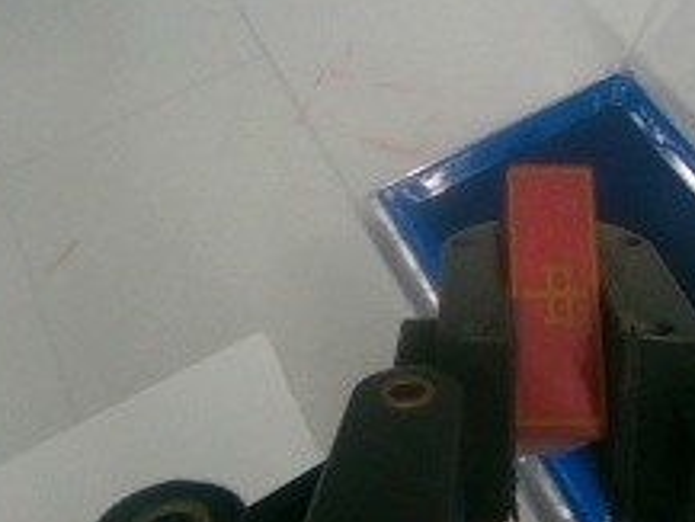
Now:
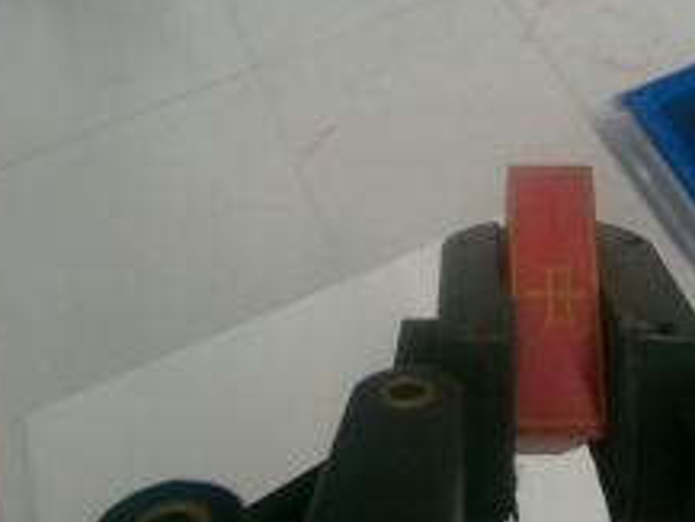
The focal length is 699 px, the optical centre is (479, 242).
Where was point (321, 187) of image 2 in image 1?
[59, 312]
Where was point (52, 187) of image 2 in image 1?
out of view
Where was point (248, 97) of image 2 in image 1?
out of view
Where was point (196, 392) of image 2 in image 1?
out of view
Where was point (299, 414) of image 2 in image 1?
out of view
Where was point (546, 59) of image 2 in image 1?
[316, 145]
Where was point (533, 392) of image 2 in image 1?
on the gripper
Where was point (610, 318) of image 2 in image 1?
on the gripper
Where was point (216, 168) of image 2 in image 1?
out of view
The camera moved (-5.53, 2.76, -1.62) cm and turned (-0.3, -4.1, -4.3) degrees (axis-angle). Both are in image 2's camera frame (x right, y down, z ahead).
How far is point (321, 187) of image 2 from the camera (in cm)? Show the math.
Match in image 1: (59, 312)
Lens distortion: small
Without the rotation = (59, 312) rotated by (0.3, 4.1, 4.3) degrees = (121, 277)
Disparity in x = 121 - 321 = -200 px
Pixels from centre = 121 - 479 = -358 px
Depth = (focal length * move right - pixels from centre * move ahead) / disparity = (699 * (-5.53) - (-358) * (-1.62)) / (-200) = (-3865.47 - 579.96) / (-200) = -4445.43 / (-200) = 22.2 cm
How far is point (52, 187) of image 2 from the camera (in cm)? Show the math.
Match in image 1: out of view, so can't triangulate
Depth by eye: about 22.4 cm
